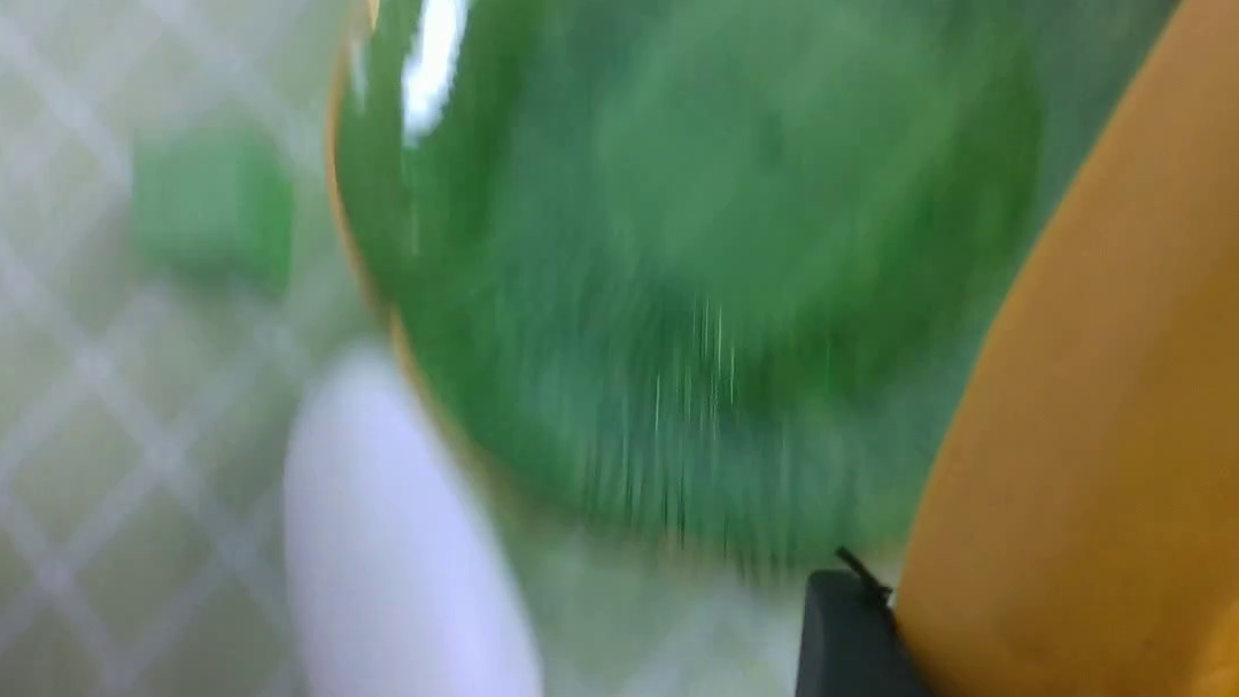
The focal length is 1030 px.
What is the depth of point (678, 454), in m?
0.27
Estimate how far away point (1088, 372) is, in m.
0.08
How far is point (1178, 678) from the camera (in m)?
0.08
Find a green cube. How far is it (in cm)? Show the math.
Pixel: (214, 208)
Edges: (132, 208), (294, 208)
Size in pixels = 294 - 132 = 162 px
Actual size ≈ 4.5 cm
Distance from the camera = focal length · actual size / size in pixels = 1030 · 4.5 / 162 = 28.6 cm
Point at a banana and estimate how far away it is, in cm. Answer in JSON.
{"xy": [1127, 421], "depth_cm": 7.6}
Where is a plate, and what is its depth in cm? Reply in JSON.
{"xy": [690, 250], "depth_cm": 28.1}
